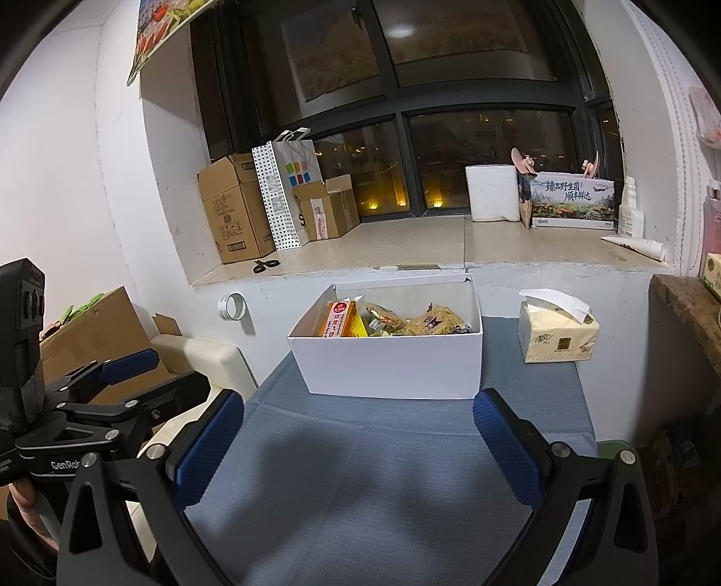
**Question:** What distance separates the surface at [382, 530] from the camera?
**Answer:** Looks like 233 millimetres.

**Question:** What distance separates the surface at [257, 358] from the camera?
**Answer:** Looks like 927 millimetres.

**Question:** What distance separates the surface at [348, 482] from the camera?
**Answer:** Looks like 300 millimetres.

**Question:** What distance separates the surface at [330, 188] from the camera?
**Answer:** Looks like 1056 millimetres.

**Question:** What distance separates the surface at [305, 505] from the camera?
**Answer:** Looks like 277 millimetres.

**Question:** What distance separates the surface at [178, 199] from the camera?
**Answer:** Looks like 799 millimetres.

